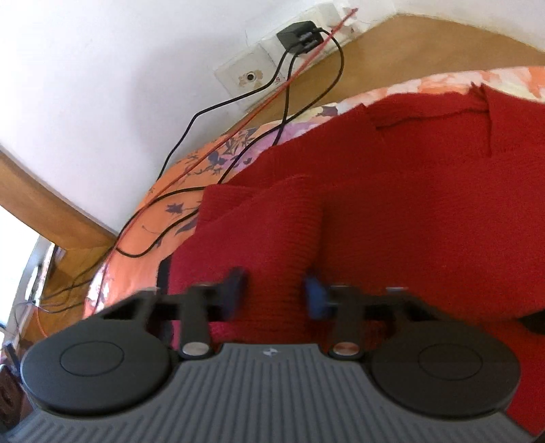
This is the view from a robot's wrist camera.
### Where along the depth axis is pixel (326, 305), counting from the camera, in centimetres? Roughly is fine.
8

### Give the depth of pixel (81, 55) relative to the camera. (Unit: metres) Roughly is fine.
0.23

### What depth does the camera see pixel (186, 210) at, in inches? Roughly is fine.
13

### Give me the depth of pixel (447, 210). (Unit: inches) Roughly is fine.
6

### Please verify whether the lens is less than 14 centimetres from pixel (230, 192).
no

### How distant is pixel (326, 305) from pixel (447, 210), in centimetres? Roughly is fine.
13

